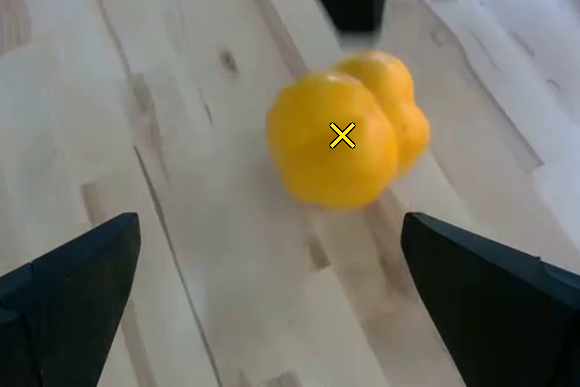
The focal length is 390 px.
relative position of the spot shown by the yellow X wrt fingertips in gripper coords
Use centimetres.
3.4 right, 0.8 up, 7.3 forward
